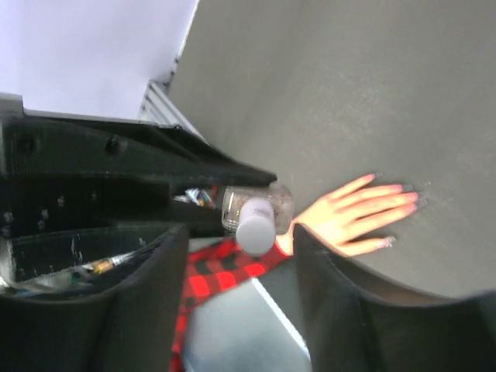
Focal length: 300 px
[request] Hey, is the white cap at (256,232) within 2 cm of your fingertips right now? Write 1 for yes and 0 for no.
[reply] 0
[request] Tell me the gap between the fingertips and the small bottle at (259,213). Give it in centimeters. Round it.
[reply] 3 cm away.
